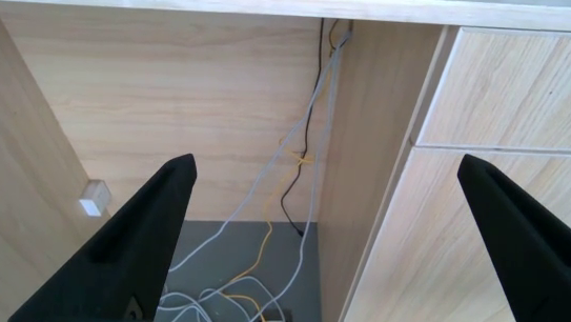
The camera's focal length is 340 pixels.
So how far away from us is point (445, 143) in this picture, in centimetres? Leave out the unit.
34.9

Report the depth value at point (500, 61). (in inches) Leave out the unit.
11.3

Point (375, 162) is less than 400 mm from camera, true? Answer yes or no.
no

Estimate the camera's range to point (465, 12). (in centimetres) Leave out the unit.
26.0

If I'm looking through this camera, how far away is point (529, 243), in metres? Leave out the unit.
0.088

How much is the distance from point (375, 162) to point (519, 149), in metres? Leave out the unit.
0.170

